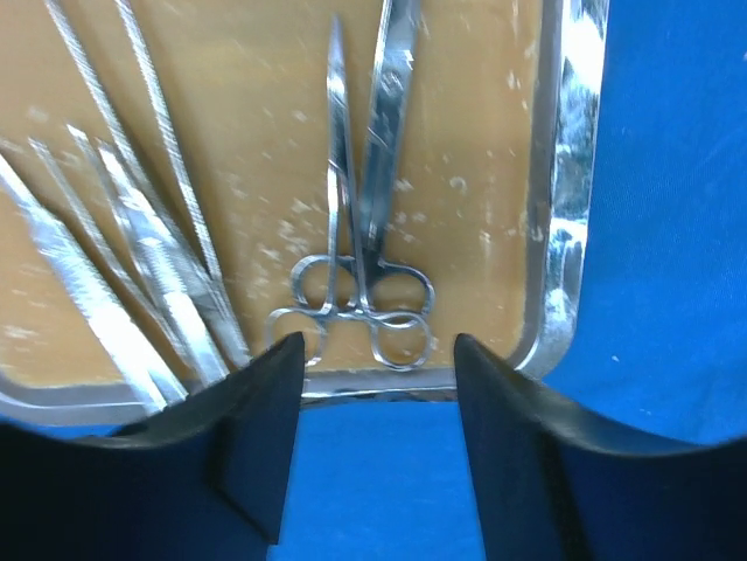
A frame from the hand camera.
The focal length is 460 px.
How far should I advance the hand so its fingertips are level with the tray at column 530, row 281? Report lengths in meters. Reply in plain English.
It's 0.029 meters.
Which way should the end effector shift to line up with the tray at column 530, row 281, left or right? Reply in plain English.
I'm going with right.
